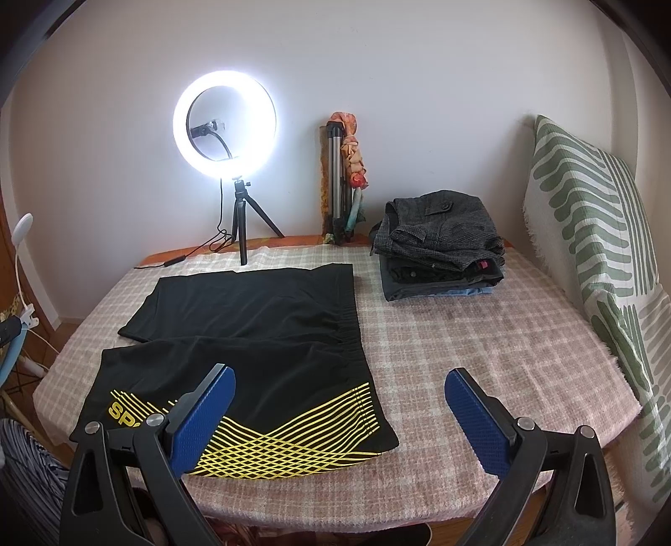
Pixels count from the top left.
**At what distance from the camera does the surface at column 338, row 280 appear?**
Roughly 0.47 m

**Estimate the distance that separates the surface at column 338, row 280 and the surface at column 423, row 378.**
Roughly 0.24 m

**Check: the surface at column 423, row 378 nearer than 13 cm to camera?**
Nope

